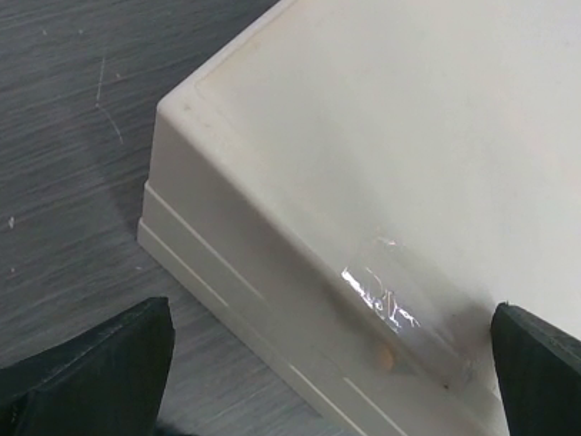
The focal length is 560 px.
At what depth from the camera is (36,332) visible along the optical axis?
1.090 feet

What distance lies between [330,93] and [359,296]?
53mm

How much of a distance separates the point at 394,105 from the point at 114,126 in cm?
25.6

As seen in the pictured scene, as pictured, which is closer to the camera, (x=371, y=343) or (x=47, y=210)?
(x=371, y=343)

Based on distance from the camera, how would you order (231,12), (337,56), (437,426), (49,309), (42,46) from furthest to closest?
(231,12) → (42,46) → (49,309) → (437,426) → (337,56)

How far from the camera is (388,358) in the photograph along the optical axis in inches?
6.15

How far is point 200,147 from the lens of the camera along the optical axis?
0.140 m

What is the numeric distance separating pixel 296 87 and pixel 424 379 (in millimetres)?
85

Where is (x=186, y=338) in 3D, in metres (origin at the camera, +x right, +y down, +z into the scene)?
(-0.065, 0.075, 0.354)

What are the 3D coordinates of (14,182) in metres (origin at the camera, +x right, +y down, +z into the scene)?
(-0.161, -0.020, 0.343)

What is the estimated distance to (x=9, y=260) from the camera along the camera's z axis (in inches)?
13.19

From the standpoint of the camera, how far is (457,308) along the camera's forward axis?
146mm

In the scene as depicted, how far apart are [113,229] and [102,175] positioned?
0.034 meters

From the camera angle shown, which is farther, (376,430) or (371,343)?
(376,430)

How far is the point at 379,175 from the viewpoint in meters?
0.146

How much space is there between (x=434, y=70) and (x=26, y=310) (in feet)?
0.914

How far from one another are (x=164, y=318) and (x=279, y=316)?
0.079 metres

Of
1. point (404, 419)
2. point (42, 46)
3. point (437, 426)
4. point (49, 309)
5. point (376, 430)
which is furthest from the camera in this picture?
point (42, 46)

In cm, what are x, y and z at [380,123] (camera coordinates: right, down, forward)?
(2.4, -2.5, 14.8)

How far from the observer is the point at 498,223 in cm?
15.2

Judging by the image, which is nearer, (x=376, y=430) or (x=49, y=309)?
(x=376, y=430)

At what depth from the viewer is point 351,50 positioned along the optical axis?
149mm

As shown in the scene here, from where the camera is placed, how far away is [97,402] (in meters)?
0.104
